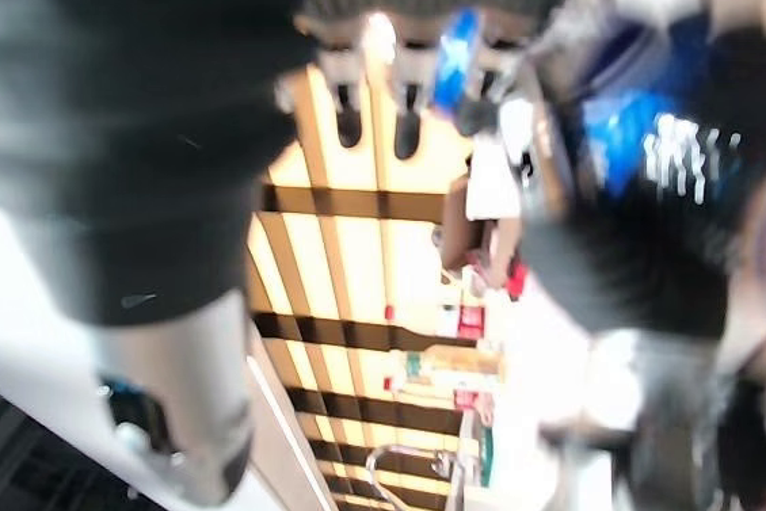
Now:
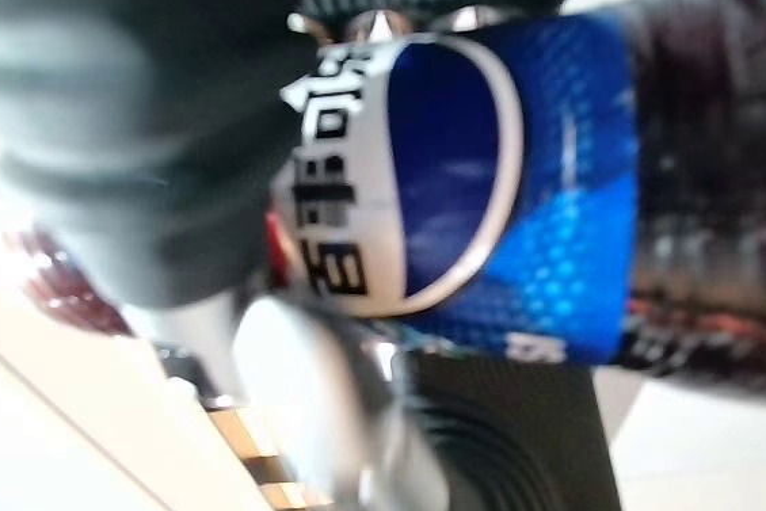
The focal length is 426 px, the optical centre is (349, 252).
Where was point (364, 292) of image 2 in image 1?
moved
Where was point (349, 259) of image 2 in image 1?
moved
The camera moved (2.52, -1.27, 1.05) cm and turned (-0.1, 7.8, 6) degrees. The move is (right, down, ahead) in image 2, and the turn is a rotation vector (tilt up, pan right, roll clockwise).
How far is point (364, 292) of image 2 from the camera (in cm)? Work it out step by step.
In image 1: it moved, so can't triangulate
Depth by eye ≈ 9.1 cm
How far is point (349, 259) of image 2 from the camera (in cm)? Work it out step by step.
In image 1: it moved, so can't triangulate
Depth by eye ≈ 8.9 cm
